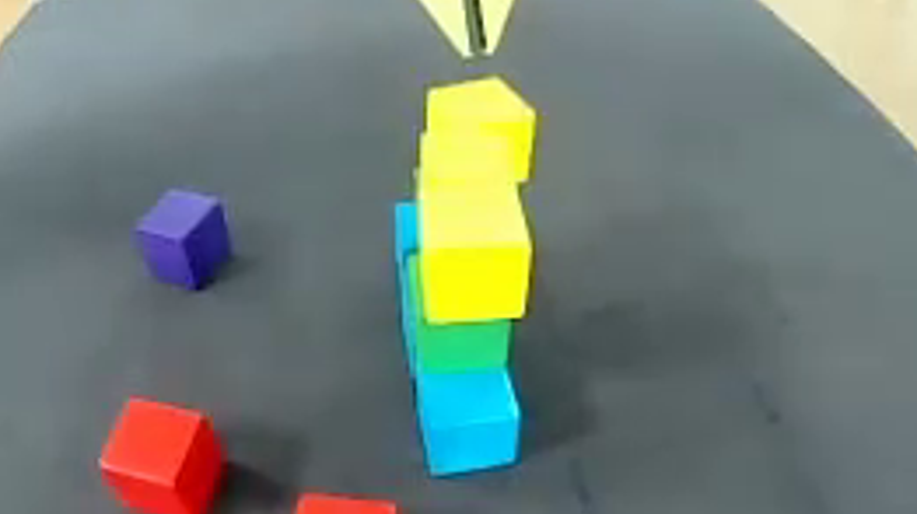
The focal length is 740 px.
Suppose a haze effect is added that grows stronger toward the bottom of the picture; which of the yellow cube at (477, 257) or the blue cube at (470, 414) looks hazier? The blue cube.
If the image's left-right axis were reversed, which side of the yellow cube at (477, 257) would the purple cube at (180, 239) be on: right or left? Right.
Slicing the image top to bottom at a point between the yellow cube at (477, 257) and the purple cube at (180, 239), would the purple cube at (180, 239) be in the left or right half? Left.
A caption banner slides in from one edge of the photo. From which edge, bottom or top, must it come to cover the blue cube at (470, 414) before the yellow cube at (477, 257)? Bottom.
